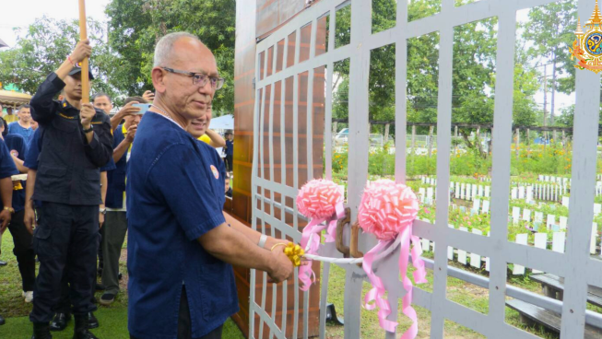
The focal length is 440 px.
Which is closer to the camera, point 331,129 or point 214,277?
point 214,277

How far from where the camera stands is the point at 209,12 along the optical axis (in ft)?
42.8

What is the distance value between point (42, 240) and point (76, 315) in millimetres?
684

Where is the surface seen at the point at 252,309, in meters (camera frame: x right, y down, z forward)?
(-0.39, 1.13, 3.59)

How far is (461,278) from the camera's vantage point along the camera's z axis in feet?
4.82

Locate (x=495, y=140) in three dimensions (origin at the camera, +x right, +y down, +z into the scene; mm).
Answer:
(577, -86, 1310)

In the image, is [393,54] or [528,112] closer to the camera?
[528,112]

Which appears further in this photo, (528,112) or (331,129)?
(331,129)

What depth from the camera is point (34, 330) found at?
130 inches

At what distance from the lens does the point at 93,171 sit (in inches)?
134

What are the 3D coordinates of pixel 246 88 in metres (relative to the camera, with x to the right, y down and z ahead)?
(-0.47, -0.70, 3.84)

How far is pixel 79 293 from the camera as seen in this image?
11.3 feet

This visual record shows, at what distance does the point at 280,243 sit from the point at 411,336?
0.62 metres

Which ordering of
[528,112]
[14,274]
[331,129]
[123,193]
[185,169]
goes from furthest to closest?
[14,274], [123,193], [331,129], [185,169], [528,112]

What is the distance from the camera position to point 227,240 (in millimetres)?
1599

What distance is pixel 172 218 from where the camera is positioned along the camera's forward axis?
5.26 ft

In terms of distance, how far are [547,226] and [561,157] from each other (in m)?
0.35

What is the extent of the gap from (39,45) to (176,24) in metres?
11.7

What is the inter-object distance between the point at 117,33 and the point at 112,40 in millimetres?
338

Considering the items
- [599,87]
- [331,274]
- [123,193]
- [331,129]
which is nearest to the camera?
[599,87]

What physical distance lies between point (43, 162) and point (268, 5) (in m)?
2.04

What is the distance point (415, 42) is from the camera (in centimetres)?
164

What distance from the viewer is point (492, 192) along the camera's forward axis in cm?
132
